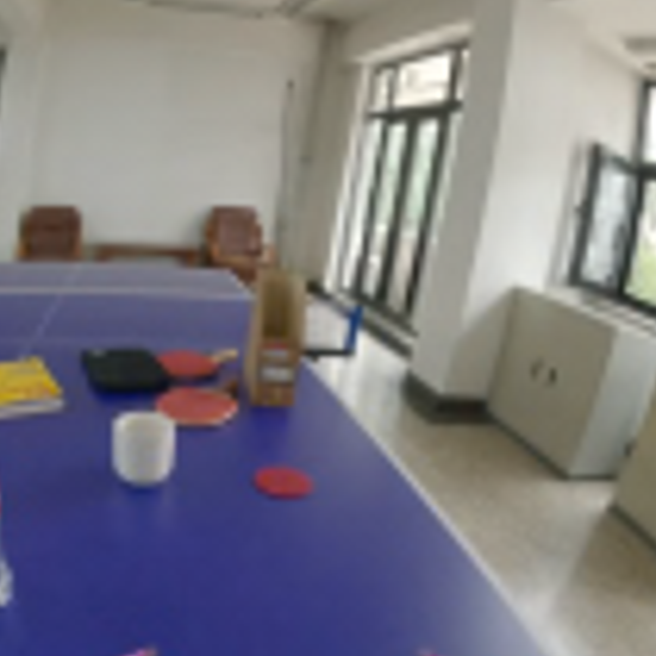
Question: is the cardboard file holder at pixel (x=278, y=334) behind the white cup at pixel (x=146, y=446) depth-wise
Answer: yes

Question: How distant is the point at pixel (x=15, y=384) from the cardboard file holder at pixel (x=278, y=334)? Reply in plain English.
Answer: Approximately 57.5 centimetres.

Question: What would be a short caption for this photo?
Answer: Table tennis table with assorted items

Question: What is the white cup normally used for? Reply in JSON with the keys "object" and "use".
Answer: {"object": "white cup", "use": "holding drinks"}

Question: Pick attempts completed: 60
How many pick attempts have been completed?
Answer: 60 pick attempts

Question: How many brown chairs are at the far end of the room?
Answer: There are two brown chairs.

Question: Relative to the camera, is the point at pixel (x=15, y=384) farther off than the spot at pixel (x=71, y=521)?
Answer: yes

